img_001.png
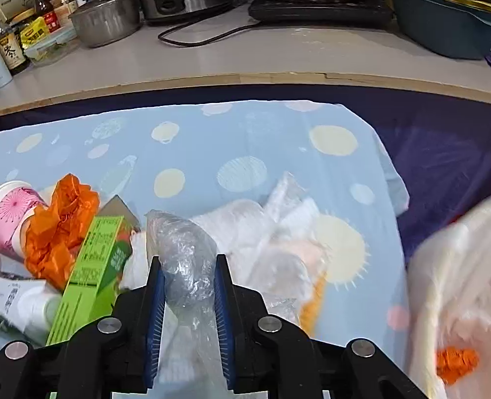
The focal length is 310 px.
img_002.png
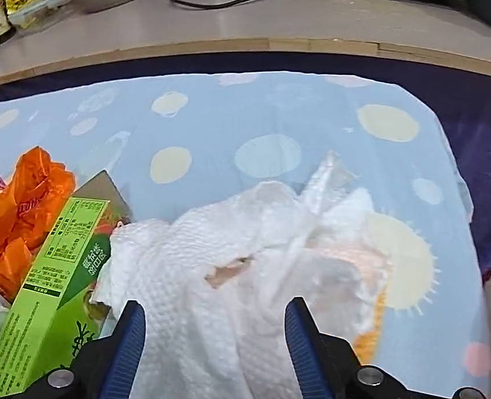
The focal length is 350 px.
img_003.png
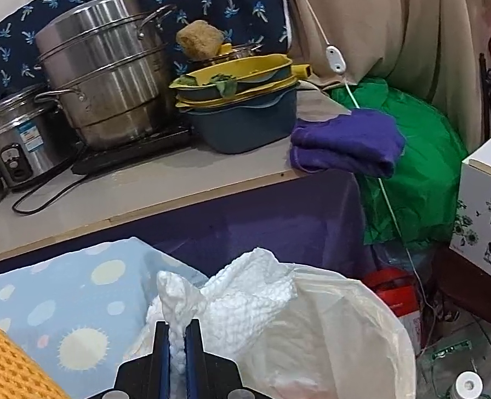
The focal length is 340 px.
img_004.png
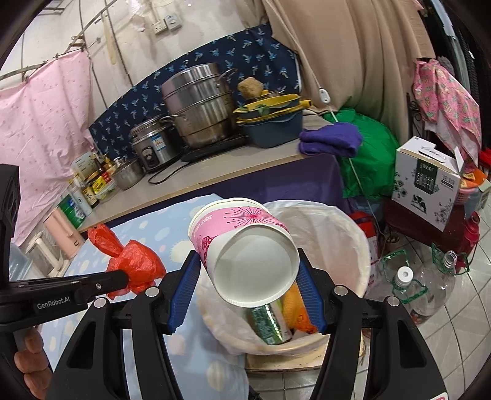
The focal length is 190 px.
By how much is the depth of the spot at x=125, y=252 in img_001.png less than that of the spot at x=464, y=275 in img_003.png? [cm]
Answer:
42.5 cm
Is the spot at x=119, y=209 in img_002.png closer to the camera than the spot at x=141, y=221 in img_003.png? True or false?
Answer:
True
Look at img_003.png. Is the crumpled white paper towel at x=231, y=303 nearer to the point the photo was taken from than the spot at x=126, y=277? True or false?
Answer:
True
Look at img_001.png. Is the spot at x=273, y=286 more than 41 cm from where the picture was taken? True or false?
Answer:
False
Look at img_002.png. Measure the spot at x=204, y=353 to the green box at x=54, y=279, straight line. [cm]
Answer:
8.1 cm
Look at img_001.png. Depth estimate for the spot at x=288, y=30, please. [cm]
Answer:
49.5 cm
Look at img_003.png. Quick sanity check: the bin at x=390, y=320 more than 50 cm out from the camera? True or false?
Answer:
False
